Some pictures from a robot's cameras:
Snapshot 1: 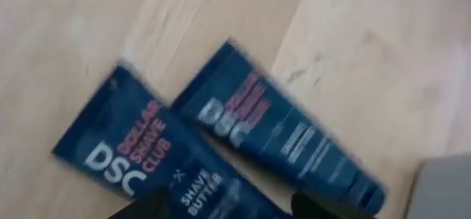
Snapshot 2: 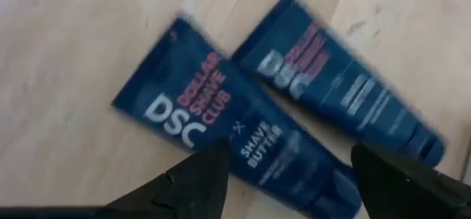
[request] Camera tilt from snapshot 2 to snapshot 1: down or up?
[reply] Up
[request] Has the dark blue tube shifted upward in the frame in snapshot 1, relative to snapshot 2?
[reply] No
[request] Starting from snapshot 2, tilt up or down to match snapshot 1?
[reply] Up
